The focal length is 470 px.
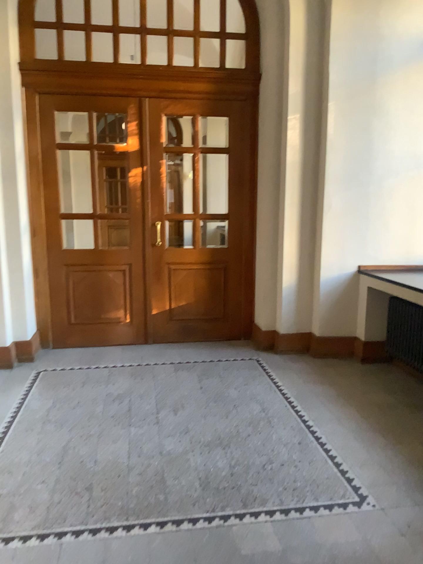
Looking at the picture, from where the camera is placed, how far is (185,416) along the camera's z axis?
3465 millimetres

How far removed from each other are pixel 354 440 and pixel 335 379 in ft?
3.71

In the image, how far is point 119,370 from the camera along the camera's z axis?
441 centimetres

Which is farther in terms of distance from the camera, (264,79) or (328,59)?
(264,79)

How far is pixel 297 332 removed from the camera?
4.90 metres

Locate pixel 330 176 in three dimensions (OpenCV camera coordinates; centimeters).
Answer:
(117, -97, 457)

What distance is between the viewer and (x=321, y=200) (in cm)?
465

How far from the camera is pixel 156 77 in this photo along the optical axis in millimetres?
4750

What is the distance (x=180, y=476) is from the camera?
2.71 metres

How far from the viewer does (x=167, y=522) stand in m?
2.31

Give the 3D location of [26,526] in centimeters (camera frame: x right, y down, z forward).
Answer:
(-89, 122, 228)

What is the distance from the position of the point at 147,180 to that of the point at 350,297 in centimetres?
241

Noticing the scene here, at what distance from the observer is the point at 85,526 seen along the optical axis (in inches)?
89.9

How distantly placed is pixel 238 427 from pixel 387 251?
2438 mm

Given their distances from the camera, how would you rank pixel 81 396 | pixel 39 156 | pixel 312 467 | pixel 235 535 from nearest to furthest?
pixel 235 535 → pixel 312 467 → pixel 81 396 → pixel 39 156

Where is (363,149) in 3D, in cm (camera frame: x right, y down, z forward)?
(147, -121, 450)

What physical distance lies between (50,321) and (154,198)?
1702mm

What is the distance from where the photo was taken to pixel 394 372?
14.3ft

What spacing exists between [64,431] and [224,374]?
5.23ft

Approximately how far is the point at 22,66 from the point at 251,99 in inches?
89.6

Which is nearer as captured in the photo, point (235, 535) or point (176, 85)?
point (235, 535)

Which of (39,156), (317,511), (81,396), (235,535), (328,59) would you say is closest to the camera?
(235,535)

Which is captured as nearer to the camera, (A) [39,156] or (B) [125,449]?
(B) [125,449]
